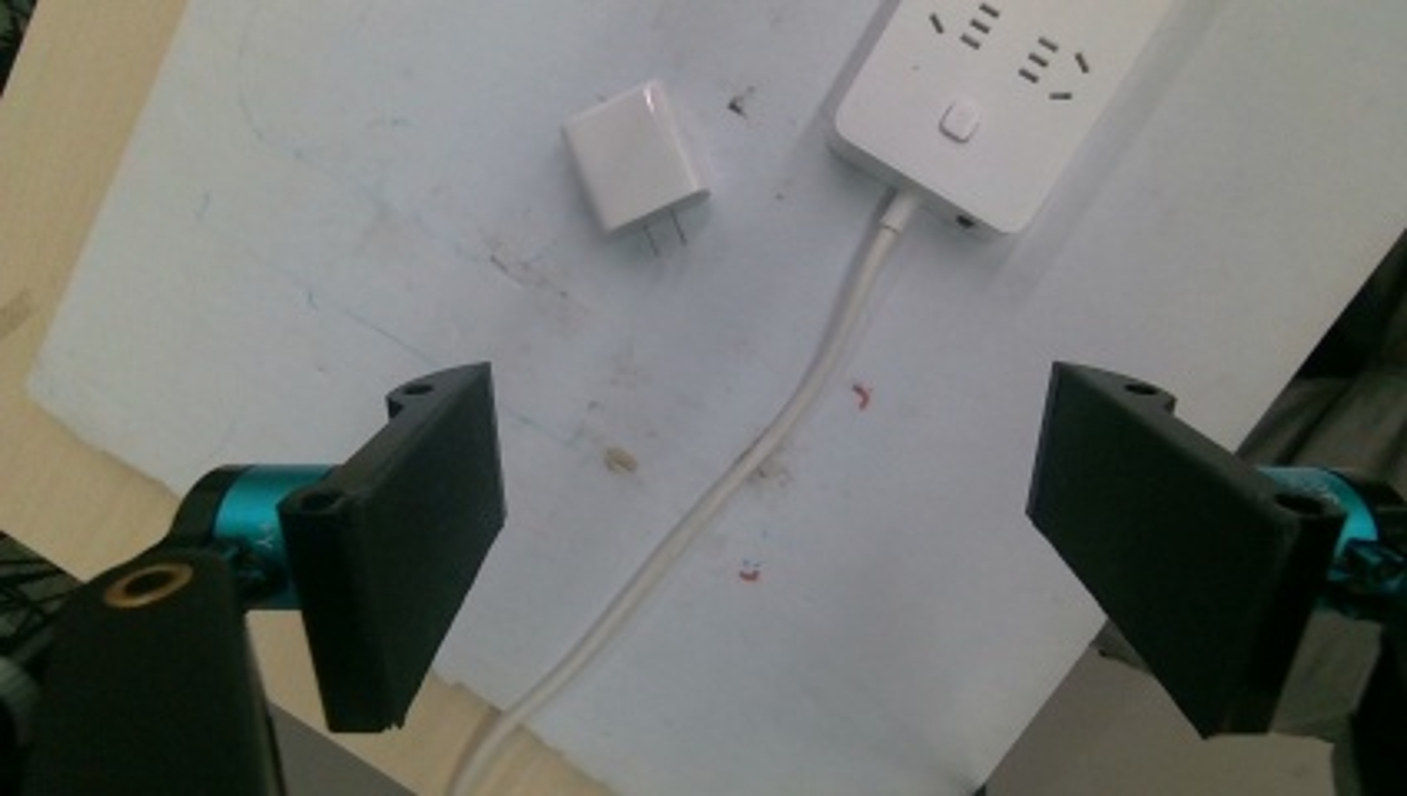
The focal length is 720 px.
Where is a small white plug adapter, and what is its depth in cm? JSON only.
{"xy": [638, 170], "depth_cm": 28.9}
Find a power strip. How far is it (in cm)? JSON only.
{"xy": [980, 91], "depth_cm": 27.0}
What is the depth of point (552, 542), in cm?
34.3
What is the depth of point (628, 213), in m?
0.291
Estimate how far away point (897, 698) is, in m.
0.336
